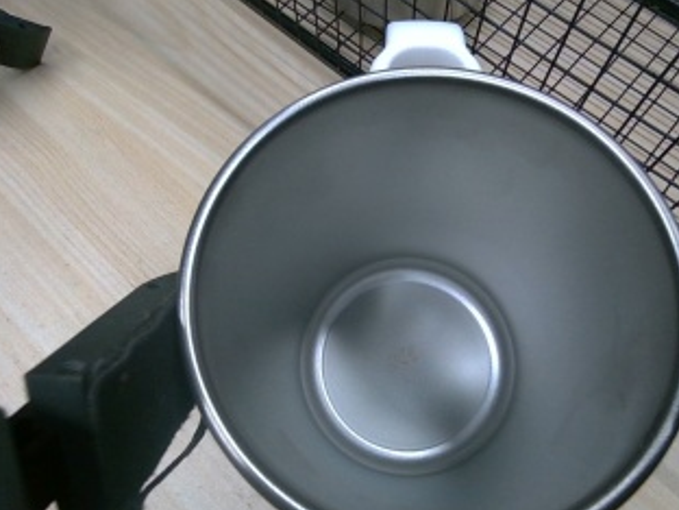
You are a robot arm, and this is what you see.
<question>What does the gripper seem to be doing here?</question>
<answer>It seems to be reaching for or holding a metal cup near a wire basket.</answer>
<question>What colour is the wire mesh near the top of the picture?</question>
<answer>Black</answer>
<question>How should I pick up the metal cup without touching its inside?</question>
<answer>Hold it by its handle or grip it around the outside, keeping fingers out of the inside.</answer>
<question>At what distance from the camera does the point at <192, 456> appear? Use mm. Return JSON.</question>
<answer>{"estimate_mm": 168}</answer>
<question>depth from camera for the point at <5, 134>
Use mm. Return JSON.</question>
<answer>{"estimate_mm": 226}</answer>
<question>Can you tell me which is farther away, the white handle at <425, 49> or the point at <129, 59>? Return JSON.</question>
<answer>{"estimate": "point at <129, 59>"}</answer>
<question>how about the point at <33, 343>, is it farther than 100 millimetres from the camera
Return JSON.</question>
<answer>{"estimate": true}</answer>
